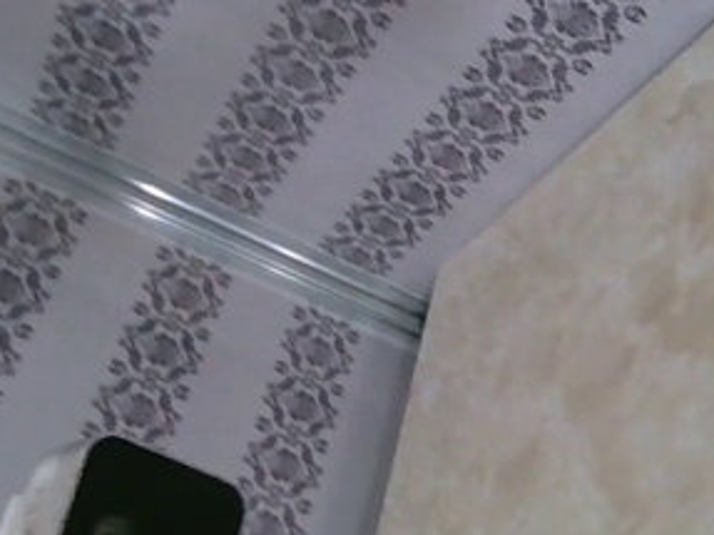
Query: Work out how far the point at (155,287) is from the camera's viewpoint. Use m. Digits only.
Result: 0.907
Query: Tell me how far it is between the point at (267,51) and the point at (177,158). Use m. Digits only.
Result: 0.170
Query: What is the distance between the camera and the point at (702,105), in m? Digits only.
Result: 0.588
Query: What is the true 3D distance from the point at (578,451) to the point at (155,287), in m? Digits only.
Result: 0.476
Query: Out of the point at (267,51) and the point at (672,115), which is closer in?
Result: point at (672,115)
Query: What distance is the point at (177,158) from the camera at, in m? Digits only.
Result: 0.895
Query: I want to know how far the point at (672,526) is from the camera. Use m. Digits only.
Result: 0.438
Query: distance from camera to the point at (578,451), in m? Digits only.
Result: 0.551
